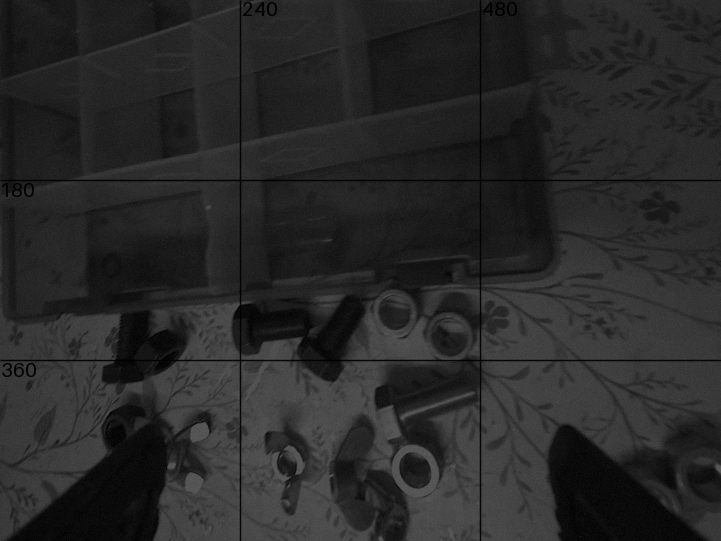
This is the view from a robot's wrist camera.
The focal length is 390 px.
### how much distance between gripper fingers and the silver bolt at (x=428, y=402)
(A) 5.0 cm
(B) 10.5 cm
(B) 10.5 cm

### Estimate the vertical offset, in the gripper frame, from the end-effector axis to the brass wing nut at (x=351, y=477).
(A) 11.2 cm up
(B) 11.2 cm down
(B) 11.2 cm down

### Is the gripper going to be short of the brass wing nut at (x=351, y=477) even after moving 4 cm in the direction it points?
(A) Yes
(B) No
(A) Yes

